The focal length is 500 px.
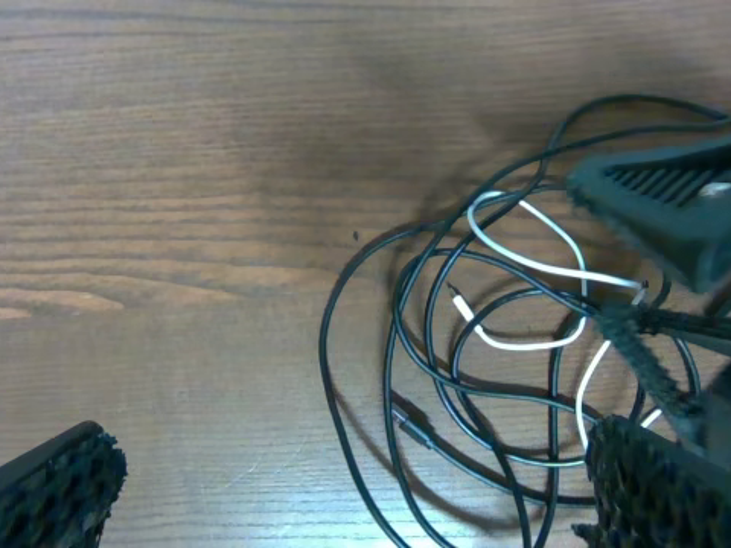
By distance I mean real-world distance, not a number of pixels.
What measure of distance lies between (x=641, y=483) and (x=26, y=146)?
0.39 m

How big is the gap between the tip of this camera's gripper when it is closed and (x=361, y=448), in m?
0.21

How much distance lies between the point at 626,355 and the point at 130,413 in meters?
0.28

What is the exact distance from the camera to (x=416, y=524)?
29.0 centimetres

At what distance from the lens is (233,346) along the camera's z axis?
306 millimetres

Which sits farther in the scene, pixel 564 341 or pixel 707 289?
pixel 564 341

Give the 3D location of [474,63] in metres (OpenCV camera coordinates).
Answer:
(0.075, -0.145, 0.342)

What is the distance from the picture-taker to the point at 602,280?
31.2 cm

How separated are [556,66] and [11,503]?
0.37 meters

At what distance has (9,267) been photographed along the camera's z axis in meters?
0.31

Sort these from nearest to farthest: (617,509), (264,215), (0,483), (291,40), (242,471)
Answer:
(0,483), (617,509), (242,471), (264,215), (291,40)

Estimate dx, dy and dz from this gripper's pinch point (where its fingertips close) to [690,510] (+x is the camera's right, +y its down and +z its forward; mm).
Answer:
(49, -1, -26)

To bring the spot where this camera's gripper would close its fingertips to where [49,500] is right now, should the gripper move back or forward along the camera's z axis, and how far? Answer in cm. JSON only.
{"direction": "back", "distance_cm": 2.1}

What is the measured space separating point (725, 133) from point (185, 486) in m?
0.42

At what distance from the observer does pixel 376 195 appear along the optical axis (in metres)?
0.32

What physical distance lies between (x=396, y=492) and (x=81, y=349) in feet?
0.70

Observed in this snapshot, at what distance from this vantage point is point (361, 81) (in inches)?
13.31

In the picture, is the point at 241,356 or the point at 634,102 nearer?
the point at 241,356

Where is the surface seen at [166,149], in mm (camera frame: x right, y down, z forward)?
(-134, -84, 328)

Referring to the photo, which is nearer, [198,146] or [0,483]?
[0,483]

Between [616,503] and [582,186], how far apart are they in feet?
0.44

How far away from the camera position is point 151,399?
0.30 meters

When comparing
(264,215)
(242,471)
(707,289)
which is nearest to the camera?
(707,289)

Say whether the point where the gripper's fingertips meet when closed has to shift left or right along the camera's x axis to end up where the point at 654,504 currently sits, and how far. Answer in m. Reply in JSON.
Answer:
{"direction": "right", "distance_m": 0.048}

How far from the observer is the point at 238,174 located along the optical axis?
0.33 meters

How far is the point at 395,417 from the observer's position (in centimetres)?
30.1

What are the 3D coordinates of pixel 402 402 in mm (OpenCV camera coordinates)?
(22, 78, 302)
